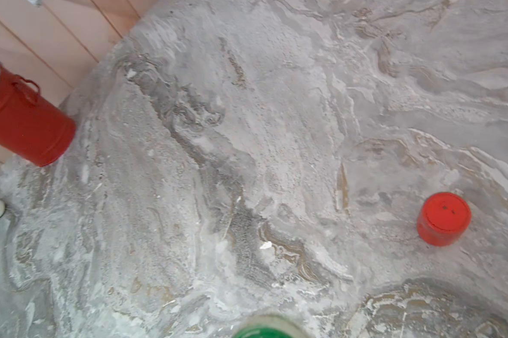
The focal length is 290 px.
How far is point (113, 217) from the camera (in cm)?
37.8
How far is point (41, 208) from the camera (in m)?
0.431
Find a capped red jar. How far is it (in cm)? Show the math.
Location: (445, 217)
Endpoints: (430, 244), (456, 195)
Size in the image = sqrt((456 - 430)^2 + (244 - 195)^2) = 55 px
Real size: about 4.3 cm
Distance from the camera = focal length * real size / size in the image = 290 * 4.3 / 55 = 22.7 cm
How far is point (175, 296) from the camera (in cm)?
30.7
